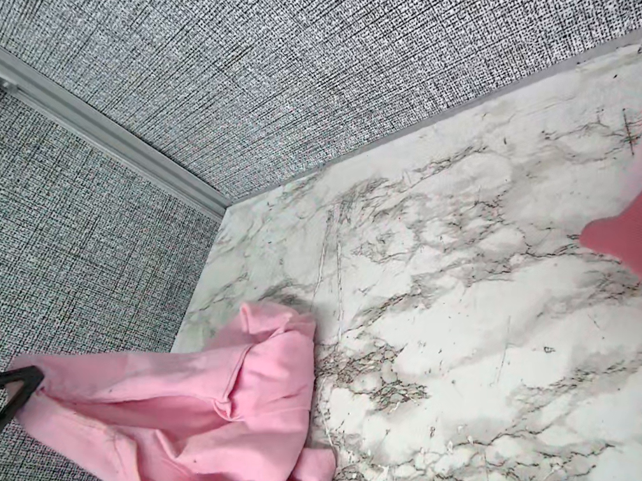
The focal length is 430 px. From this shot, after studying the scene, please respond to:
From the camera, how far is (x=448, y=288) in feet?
1.295

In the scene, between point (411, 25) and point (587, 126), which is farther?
point (411, 25)

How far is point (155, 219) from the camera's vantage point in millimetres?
888

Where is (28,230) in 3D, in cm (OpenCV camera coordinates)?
(-43.6, -1.0, 76.5)

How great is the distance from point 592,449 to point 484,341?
11.3cm

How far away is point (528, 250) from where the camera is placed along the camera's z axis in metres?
0.347

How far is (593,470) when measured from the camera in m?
0.238

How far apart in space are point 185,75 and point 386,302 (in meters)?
0.449

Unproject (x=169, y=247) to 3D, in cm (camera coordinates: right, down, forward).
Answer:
(-27.7, 1.5, 89.3)

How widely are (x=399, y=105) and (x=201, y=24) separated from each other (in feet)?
0.870

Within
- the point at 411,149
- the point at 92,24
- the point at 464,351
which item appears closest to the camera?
the point at 464,351

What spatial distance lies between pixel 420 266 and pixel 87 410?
0.356 m

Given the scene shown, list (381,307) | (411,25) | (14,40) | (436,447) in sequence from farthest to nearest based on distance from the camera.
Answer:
(14,40) > (411,25) > (381,307) > (436,447)

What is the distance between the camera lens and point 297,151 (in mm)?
743

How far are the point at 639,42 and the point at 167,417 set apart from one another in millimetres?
585

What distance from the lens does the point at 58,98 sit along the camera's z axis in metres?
0.793

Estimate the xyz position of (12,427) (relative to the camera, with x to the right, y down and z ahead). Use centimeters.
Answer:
(-43.3, 25.7, 70.6)

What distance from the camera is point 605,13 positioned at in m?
0.389

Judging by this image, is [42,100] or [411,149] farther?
[42,100]

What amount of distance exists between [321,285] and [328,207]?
0.122m

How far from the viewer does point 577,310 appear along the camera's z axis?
291 millimetres

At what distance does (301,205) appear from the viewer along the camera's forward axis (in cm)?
68.2

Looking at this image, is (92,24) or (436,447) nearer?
(436,447)
